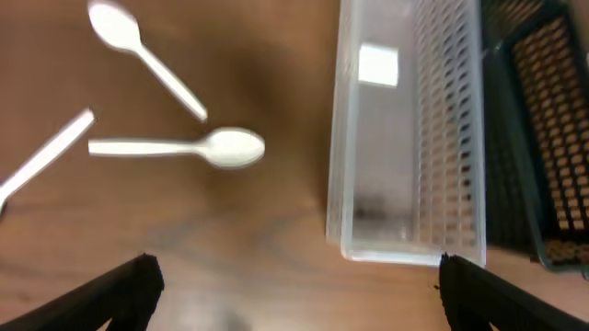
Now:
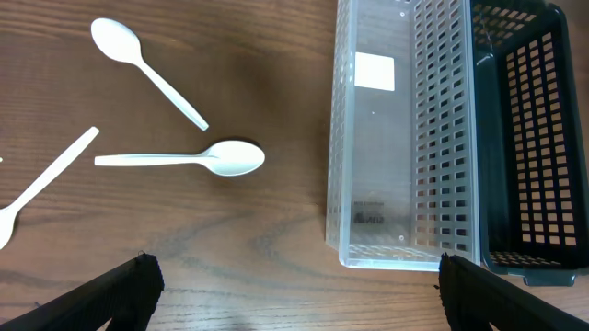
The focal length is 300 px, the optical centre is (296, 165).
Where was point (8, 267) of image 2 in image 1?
out of view
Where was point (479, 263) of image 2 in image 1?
[484, 260]
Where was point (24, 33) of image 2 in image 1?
[18, 16]
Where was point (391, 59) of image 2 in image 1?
[395, 53]
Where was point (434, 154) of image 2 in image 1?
[438, 149]
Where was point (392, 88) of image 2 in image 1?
[395, 83]
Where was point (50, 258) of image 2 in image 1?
[39, 249]
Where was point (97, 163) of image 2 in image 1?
[91, 149]
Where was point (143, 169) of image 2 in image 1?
[139, 158]
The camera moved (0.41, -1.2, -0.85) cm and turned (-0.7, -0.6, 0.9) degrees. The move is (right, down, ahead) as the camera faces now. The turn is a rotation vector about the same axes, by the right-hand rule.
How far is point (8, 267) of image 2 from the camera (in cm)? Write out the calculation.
Match in image 1: out of view, so can't triangulate
Estimated depth ≈ 26.7 cm
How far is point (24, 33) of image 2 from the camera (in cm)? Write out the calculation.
Match in image 1: (18, 16)
Lens distortion: small
Without the rotation = (18, 16) rotated by (0.7, 0.6, -0.9) degrees = (20, 17)
Parallax in y = 17 - 33 = -16 px
Pixels from centre = 17 - 165 = -148 px
Depth = (focal length × move down - pixels from centre × move ahead) / parallax = (300 × (-1.2) - (-148) × (-0.85)) / (-16) = (-360 - 125.8) / (-16) = -485.8 / (-16) = 30.4 cm
